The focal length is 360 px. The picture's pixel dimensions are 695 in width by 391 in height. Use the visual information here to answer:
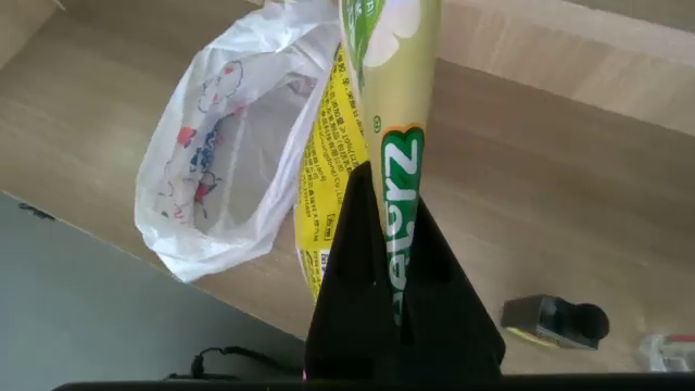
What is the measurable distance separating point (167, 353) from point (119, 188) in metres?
0.79

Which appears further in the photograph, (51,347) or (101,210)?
(51,347)

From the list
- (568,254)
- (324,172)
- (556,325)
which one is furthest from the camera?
(568,254)

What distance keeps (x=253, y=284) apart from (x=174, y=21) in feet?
1.48

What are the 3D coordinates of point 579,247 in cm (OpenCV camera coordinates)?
(30.5, 6.9, 46.4)

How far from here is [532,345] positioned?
1.428ft

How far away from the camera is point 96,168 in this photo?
19.94 inches

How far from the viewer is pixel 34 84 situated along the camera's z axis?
0.56 m

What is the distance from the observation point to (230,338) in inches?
42.47

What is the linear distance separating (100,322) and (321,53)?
1.12 metres

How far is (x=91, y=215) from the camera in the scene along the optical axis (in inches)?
19.06

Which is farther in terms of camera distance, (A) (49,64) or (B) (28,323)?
(B) (28,323)

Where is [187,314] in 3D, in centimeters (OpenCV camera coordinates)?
(-49.3, 37.2, 110.1)

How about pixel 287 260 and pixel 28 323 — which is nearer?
pixel 287 260

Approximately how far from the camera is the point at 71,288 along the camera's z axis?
113.5 centimetres

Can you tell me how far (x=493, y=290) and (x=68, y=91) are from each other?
2.263 feet

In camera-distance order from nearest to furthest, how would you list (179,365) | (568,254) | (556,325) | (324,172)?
(324,172), (556,325), (568,254), (179,365)

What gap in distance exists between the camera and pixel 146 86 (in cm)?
54.8

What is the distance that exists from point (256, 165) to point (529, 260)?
40.1 cm

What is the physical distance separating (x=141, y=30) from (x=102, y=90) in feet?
0.40

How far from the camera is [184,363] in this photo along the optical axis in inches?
41.74

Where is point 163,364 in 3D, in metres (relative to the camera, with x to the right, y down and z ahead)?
(-0.548, 0.510, 1.062)

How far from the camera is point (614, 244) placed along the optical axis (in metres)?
0.46
